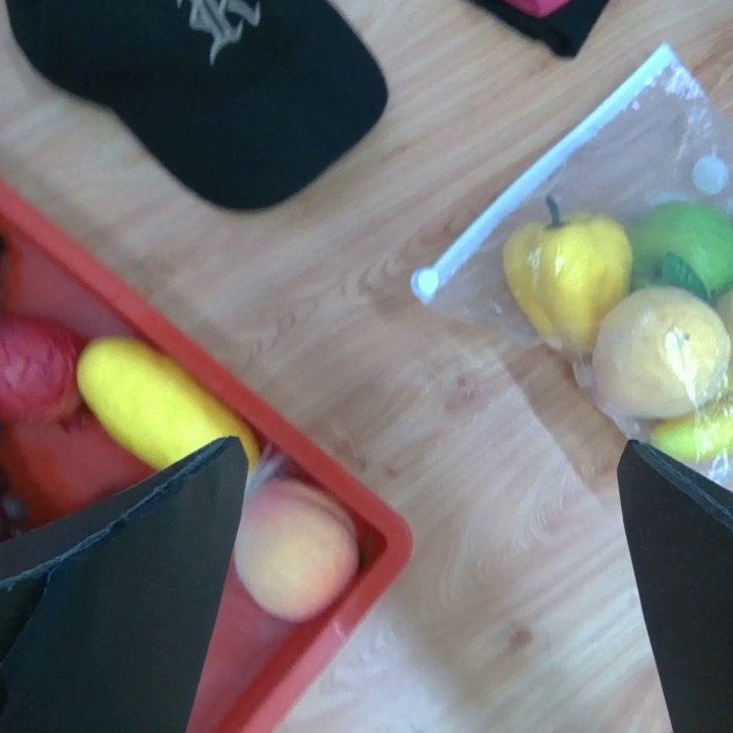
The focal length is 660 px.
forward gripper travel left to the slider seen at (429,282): 266 millimetres.
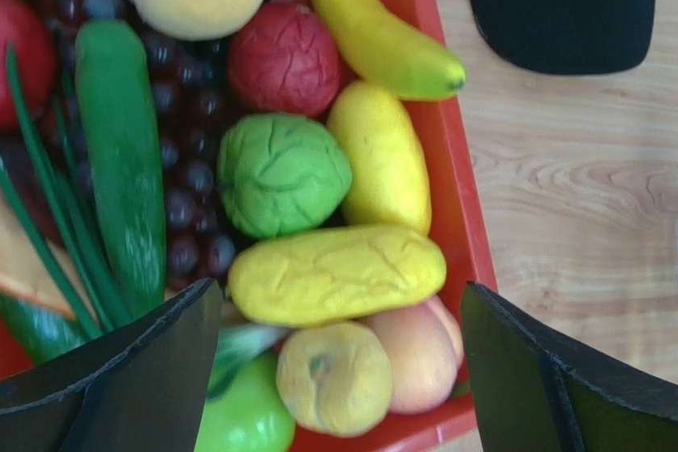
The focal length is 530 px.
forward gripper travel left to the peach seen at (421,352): 62 millimetres.
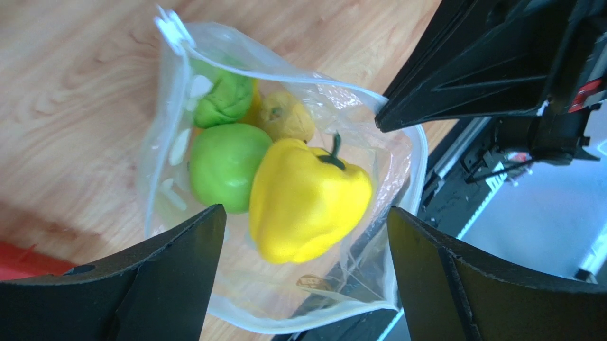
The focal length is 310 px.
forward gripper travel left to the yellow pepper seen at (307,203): 22 millimetres.
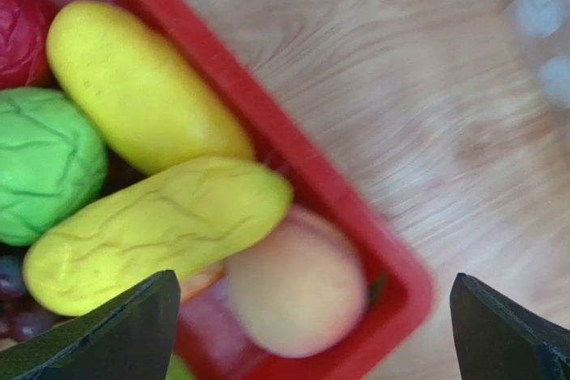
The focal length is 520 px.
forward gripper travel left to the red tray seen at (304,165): 90 millimetres.
